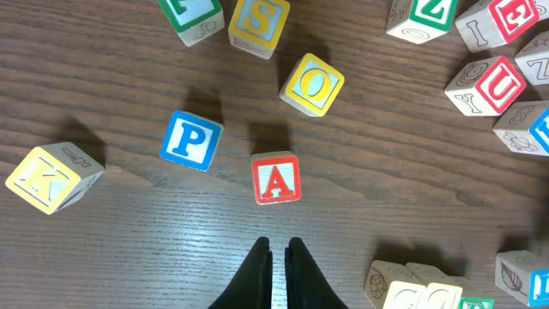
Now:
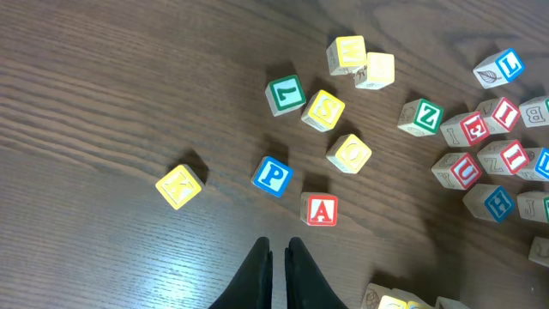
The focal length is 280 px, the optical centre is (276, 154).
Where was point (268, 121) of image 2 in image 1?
[181, 55]
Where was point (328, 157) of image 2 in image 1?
[281, 97]
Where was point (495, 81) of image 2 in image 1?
out of view
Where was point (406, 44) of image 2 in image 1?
out of view
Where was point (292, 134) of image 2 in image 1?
[221, 70]
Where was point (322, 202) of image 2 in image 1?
[275, 168]
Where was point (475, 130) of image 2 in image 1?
[515, 14]
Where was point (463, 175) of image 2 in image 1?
[496, 93]
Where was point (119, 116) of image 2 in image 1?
out of view
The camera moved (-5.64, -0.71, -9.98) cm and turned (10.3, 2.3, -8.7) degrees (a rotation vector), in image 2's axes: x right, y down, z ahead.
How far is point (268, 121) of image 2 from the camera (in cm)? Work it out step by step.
Same point in image 1: (181, 55)
Lens distortion: small
Corrected for the turn = (181, 55) rotated by (-10.3, -2.3, 8.7) degrees = (185, 94)
Shift in x = 185 - 268 = -83 px
Pixels from centre = 185 - 276 = -91 px
Depth = (focal length · move right - pixels from centre · move ahead) / shift = (280 · (-5.64) - (-91) · (-9.98)) / (-83) = (-1579.2 - 908.18) / (-83) = -2487.38 / (-83) = 30.0 cm
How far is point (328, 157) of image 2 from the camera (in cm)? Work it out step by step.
Same point in image 1: (281, 97)
Lens distortion: small
Corrected for the turn = (281, 97) rotated by (-10.3, -2.3, 8.7) degrees = (274, 148)
Shift in x = 274 - 328 = -54 px
Pixels from centre = 274 - 276 = -2 px
Depth = (focal length · move right - pixels from centre · move ahead) / shift = (280 · (-5.64) - (-2) · (-9.98)) / (-54) = (-1579.2 - 19.96) / (-54) = -1599.16 / (-54) = 29.6 cm
